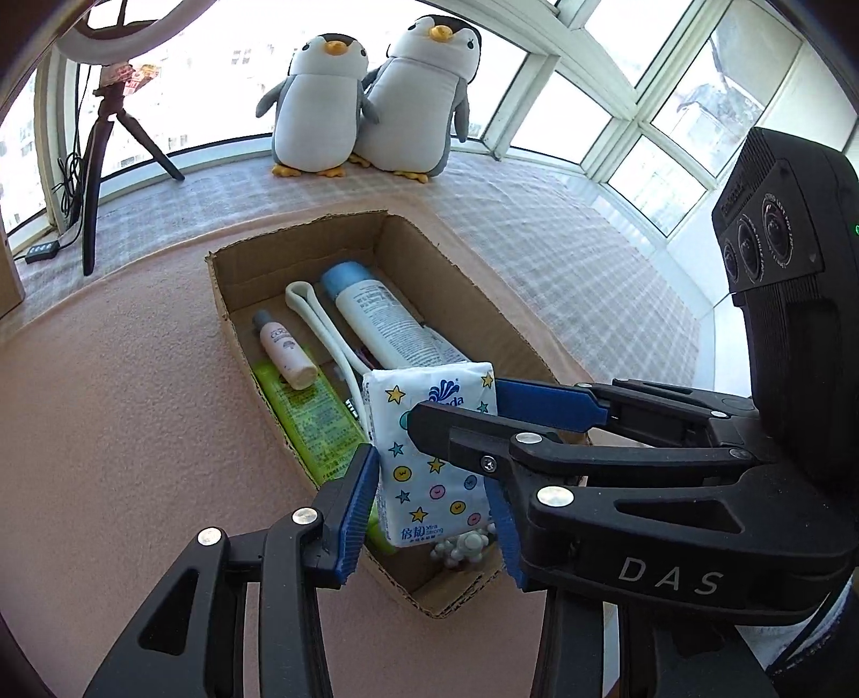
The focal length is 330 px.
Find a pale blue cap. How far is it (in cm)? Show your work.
Position in the image: (341, 275)
Edge pixels: (324, 288), (364, 266)
Span in the image = √((364 - 324)² + (288 - 266)²) = 46 px
Physical span ≈ 3.7 cm
Depth = focal length · physical span / span in the image = 330 · 3.7 / 46 = 26.5 cm
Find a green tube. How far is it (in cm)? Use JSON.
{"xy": [323, 432], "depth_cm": 19.5}
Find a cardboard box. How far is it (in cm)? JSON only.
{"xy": [419, 265], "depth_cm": 27.9}
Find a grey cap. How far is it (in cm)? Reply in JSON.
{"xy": [261, 318], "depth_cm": 21.5}
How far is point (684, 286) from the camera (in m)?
0.856
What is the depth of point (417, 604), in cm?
11.9
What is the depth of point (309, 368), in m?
0.197
